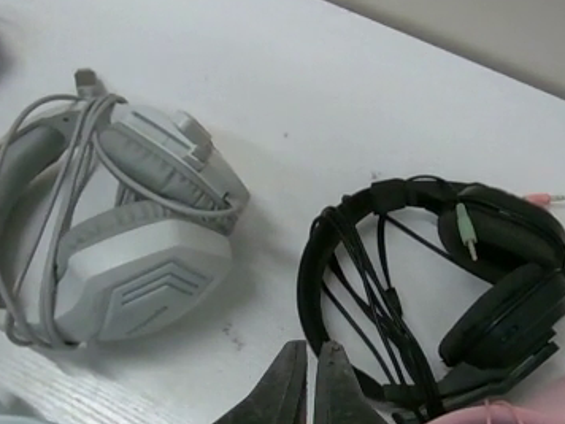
Which way, rightward or leftward in the camera's view, must the black Panasonic headphones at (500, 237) be slid to knock into the grey headset?
Answer:
Leftward
Imagine wiping the image blank with a sideways stroke beginning at the right border. Does the black Panasonic headphones vanish ahead of the centre point?
Answer:
Yes
If this image were projected onto a see-through screen, is the grey headset on the right or left for viewers on the projector's side?
Answer:
Left
